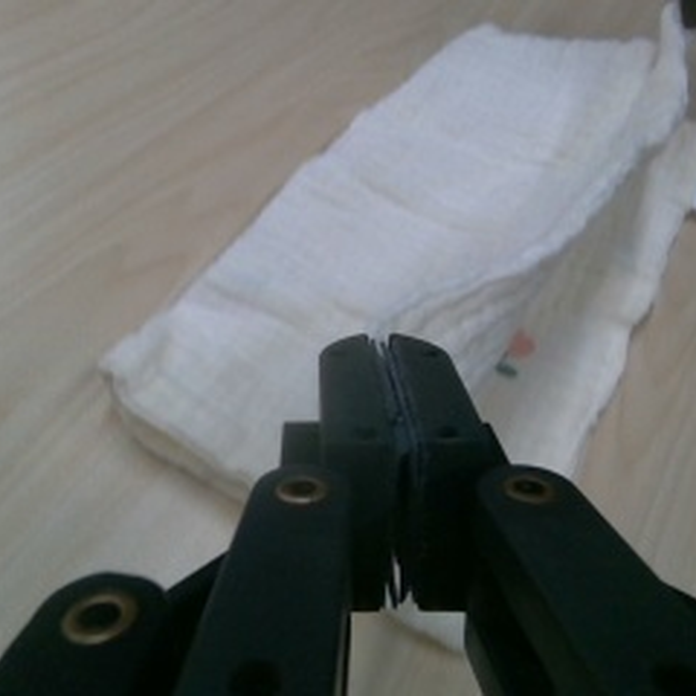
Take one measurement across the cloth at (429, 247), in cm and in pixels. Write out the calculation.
Real span ≈ 14.5 cm
Opposite edges: (331, 146), (594, 417)
Span in pixels = √((594 - 331)² + (417 - 146)²) = 378 px
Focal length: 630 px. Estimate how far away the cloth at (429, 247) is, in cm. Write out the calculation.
Distance = focal length × real span / span in pixels = 630 × 14.5 / 378 = 24.2 cm
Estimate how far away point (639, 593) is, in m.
0.056
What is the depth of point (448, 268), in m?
0.224
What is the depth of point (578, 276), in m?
0.250
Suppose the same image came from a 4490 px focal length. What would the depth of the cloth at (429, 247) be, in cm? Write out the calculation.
Distance = focal length × real span / span in pixels = 4490 × 14.5 / 378 = 172.2 cm
